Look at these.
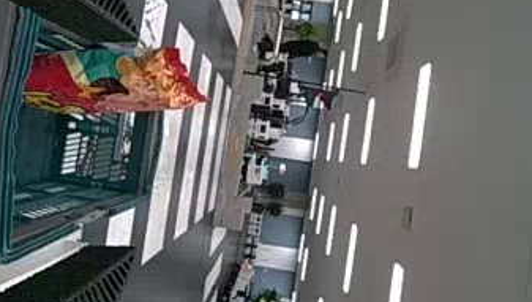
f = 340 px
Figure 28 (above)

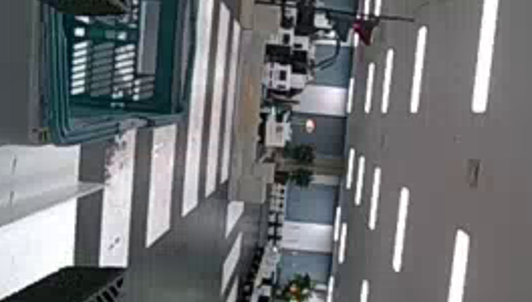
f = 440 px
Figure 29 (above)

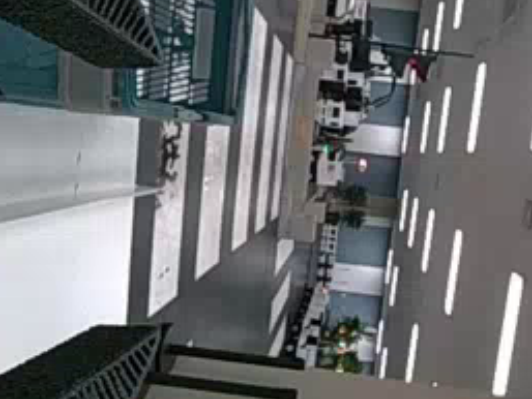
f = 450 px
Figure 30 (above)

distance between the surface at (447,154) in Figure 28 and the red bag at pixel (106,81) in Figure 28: 12 feet
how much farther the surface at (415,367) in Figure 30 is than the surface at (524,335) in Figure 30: 16 feet
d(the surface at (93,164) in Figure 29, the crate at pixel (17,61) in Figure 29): 7 feet
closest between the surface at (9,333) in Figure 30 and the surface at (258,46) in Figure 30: the surface at (9,333) in Figure 30
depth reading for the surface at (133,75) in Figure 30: 1 foot
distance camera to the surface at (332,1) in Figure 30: 29 feet
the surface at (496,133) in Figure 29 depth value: 12 feet
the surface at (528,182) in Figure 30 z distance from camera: 13 feet
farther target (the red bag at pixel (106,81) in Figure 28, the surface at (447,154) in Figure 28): the surface at (447,154) in Figure 28
